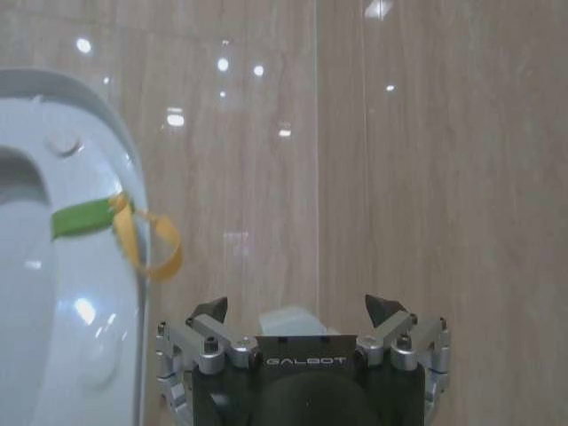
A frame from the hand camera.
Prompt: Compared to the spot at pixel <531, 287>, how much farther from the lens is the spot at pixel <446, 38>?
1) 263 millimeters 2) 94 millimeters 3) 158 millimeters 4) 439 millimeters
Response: 2

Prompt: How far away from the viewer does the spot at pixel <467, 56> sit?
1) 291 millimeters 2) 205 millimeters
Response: 1

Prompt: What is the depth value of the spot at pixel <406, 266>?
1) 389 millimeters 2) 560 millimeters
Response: 1

